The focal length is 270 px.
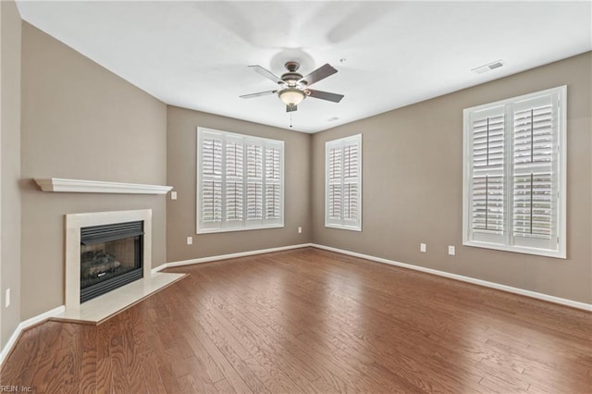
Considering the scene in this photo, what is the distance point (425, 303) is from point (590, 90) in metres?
2.90

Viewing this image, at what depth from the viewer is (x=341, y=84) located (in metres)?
3.75

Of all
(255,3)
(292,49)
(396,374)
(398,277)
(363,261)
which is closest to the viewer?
(396,374)

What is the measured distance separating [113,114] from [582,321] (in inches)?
223

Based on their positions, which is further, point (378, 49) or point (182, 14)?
point (378, 49)

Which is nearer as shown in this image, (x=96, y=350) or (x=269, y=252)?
(x=96, y=350)

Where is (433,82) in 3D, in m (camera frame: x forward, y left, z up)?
(3.72, -1.88, 1.57)

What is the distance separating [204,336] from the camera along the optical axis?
235cm

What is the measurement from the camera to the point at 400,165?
476 centimetres

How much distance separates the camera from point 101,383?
1.76 m

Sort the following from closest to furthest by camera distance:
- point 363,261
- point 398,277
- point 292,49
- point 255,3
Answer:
1. point 255,3
2. point 292,49
3. point 398,277
4. point 363,261

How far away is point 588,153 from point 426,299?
232 cm

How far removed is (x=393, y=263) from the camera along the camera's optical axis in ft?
15.8

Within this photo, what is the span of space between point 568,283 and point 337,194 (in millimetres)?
3792

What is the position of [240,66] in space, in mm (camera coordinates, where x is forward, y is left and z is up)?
(3240, 658, 1564)

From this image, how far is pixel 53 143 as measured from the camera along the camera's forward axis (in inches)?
106

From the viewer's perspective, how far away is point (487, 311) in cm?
289

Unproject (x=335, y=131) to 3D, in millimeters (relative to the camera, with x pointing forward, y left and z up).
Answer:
(6031, -874, 1451)

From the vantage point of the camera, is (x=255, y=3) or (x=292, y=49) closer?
(x=255, y=3)

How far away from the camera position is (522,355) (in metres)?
2.09

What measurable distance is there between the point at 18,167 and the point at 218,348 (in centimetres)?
233

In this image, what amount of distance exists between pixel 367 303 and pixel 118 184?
129 inches

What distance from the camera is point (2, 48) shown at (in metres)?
2.06
